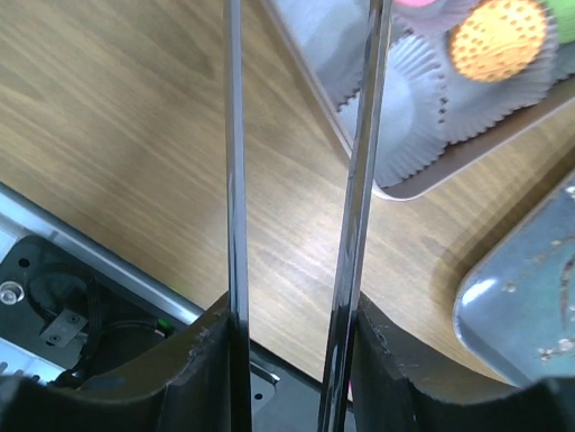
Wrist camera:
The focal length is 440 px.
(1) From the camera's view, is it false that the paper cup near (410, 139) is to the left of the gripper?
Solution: yes
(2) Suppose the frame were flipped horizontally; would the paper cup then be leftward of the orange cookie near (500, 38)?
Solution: no
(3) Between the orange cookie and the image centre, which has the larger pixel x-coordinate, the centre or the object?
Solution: the object
